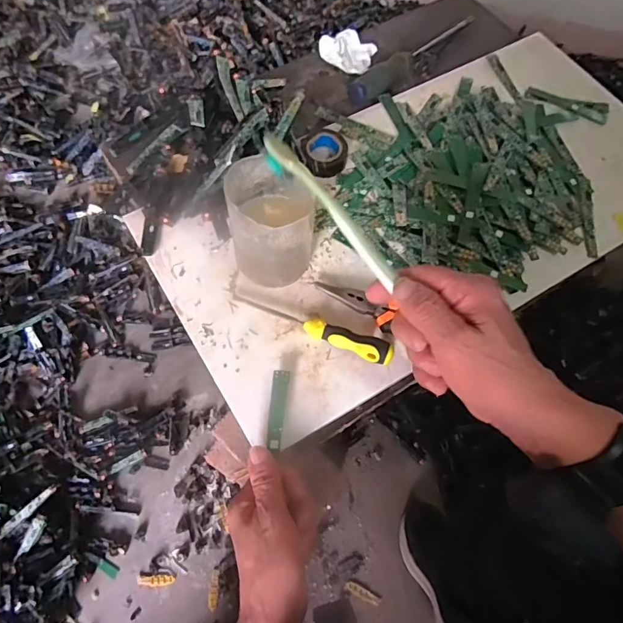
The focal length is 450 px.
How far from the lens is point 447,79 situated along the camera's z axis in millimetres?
592

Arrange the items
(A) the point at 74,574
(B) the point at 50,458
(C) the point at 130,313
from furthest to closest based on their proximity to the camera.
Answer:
(C) the point at 130,313 → (B) the point at 50,458 → (A) the point at 74,574

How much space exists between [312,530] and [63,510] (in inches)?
21.66

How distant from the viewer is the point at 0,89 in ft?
3.567

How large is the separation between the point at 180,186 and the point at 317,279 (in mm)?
168

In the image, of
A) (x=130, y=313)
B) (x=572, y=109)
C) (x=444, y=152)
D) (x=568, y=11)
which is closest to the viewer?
(x=444, y=152)

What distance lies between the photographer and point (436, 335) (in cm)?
27.9

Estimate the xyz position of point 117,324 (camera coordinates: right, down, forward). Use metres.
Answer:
(-0.382, 0.032, 0.865)

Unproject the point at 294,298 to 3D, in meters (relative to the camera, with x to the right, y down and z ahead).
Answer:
(-0.018, -0.009, 0.441)

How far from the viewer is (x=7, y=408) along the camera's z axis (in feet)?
2.497

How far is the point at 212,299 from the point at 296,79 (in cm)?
32.8

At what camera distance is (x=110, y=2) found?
1212mm

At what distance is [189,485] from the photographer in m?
0.745

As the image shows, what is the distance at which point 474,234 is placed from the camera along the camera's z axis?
469 mm

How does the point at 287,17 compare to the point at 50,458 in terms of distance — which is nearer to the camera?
the point at 50,458

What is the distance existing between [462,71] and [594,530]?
54.7cm

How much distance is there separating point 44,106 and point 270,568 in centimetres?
120.1

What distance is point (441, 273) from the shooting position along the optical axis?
304mm

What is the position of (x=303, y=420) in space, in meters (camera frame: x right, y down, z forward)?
(-0.008, 0.097, 0.384)

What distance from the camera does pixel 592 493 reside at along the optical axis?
0.865 feet

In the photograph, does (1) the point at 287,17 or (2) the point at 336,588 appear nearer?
(2) the point at 336,588

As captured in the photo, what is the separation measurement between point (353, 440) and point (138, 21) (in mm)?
1170

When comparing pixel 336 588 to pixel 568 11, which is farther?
pixel 568 11
